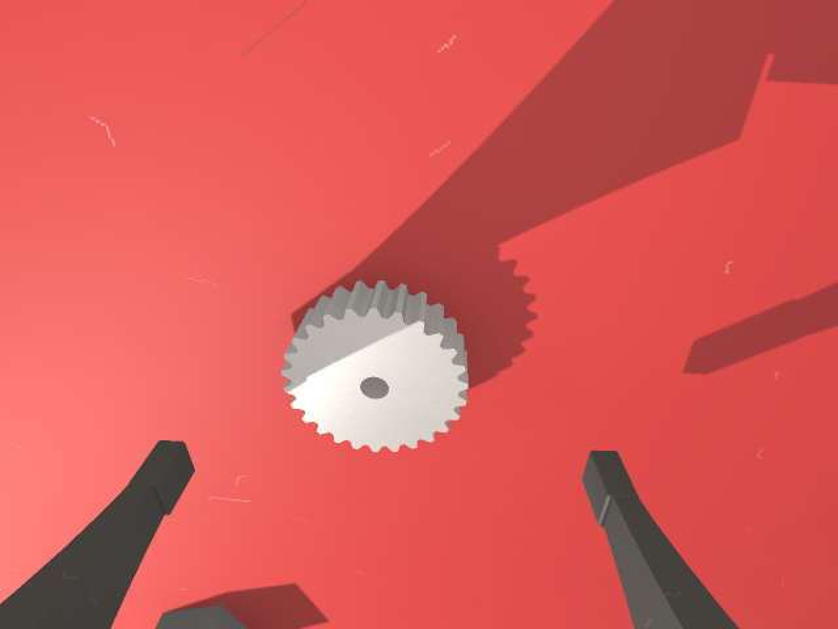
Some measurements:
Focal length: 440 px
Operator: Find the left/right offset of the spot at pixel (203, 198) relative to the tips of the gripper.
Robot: 1.8 inches left.
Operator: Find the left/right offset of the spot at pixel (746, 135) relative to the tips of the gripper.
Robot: 3.1 inches right.
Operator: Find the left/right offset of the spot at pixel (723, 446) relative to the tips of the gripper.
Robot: 4.2 inches right.
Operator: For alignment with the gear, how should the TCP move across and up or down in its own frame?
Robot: 0.0 inches left; 1.1 inches up.
